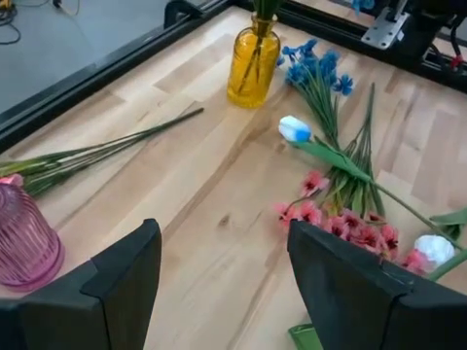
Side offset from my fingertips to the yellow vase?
Right: 6.7 cm.
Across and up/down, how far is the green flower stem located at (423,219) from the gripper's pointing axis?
Right: 25.3 cm and down: 11.5 cm.
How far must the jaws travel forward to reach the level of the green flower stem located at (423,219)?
About 23.1 cm.
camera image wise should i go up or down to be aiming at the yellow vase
Up.
